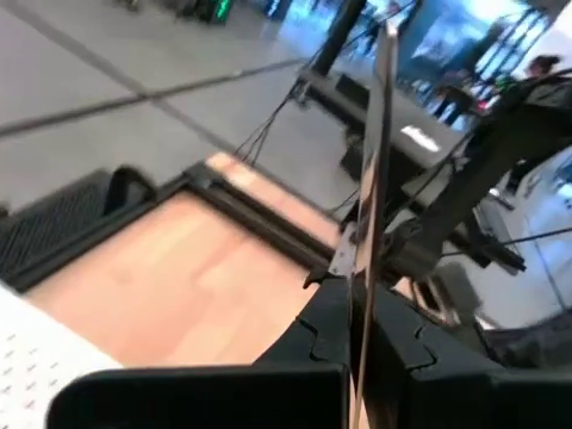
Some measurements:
The point at column 284, row 266 or the point at column 261, row 124: which one is farther away from the camera?
Answer:
the point at column 261, row 124
I'd like the distance from the camera to the point at column 518, row 290. In millimetres, please. A rough figure will do.
Answer:
It's 2843 millimeters away.
Give the depth of the point at column 113, row 89 relative to the camera. In millimetres, please. A rough figure will do.
Answer:
2621 millimeters, roughly.
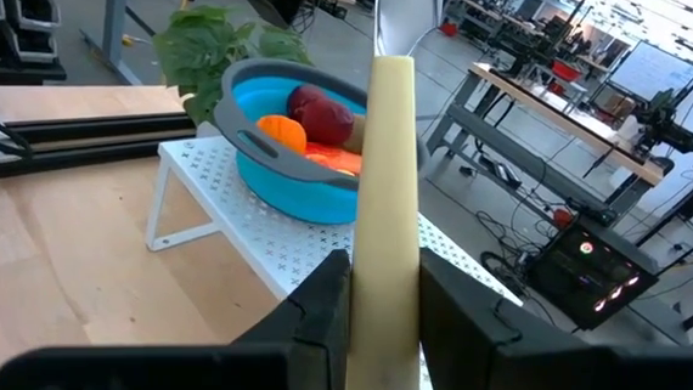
The point at column 376, row 372 or the point at column 84, row 79: which one is farther away from the camera?
Answer:
the point at column 84, row 79
I'd like the distance from the camera to the pale yellow knife handle located at column 386, row 208. In millimetres, please. A rough figure will do.
Answer:
It's 94 millimeters away.
Give the depth of the point at column 528, row 224 relative to the camera. In millimetres, please. A rough figure will do.
Answer:
2934 millimeters, roughly.
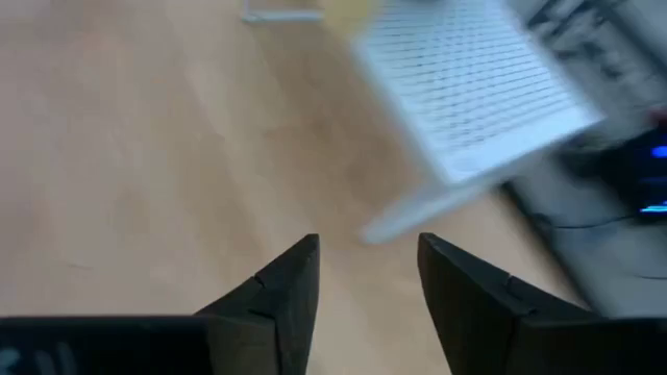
The point at column 470, row 180 or the point at column 542, row 194: which one is farther away from the camera?
Answer:
the point at column 542, row 194
I'd like the distance from the camera to the point at column 421, row 106. In millimetres, please. A rough figure will do.
Answer:
It's 240 millimeters away.
Give the depth of the white perforated table located at column 469, row 95 relative to the camera. In millimetres, please. A rough figure will do.
Answer:
269 millimeters, roughly.
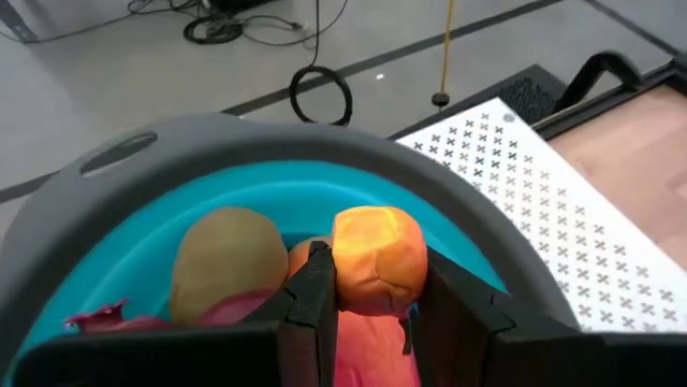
The bowl located at column 269, row 183 or the point at column 246, row 62: which one is farther away from the camera?
Answer:
the point at column 246, row 62
I'd like the distance from the camera to the point at column 282, row 58. In millimetres, please. A rough figure will do.
Answer:
It's 1891 millimeters away.
Give the depth of the point at column 97, row 282 relative to the camera. In millimetres, please. A rough figure will do.
Answer:
142 millimeters, roughly.
